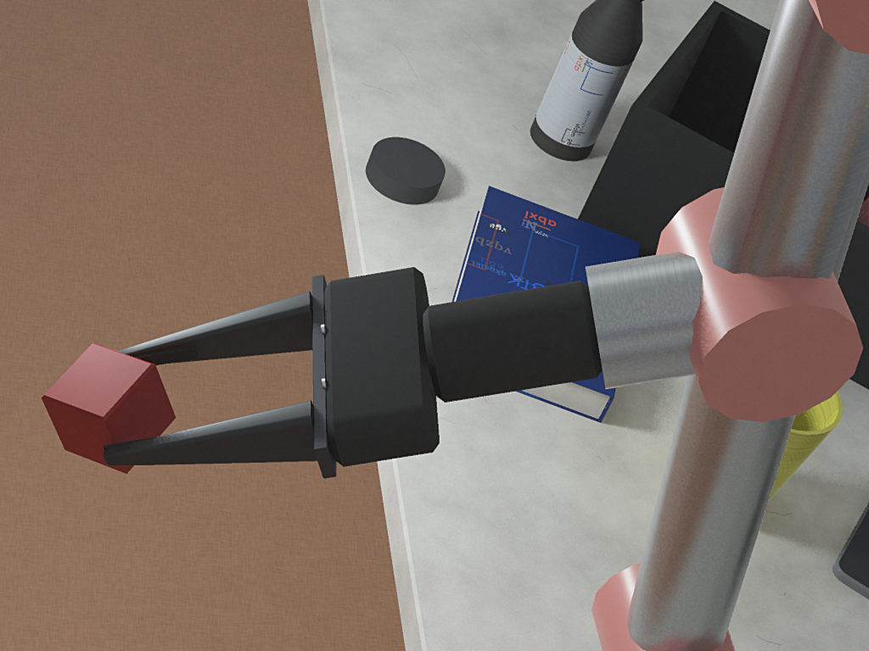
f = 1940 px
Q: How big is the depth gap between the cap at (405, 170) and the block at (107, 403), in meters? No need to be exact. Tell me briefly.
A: Estimated 0.6 m.
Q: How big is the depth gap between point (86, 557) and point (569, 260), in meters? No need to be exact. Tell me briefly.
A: Estimated 0.5 m.
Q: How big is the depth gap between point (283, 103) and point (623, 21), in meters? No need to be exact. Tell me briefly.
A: Estimated 1.1 m.
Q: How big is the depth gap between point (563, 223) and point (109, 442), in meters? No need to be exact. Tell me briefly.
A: Estimated 0.6 m.
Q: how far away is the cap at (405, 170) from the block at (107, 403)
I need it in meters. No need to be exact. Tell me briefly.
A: Close to 0.6 m.
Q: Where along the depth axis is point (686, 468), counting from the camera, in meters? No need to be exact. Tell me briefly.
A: Maybe 0.9 m.
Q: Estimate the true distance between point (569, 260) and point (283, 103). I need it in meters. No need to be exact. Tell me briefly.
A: Estimated: 1.2 m.
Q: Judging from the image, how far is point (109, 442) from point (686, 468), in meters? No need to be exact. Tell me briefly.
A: approx 0.3 m
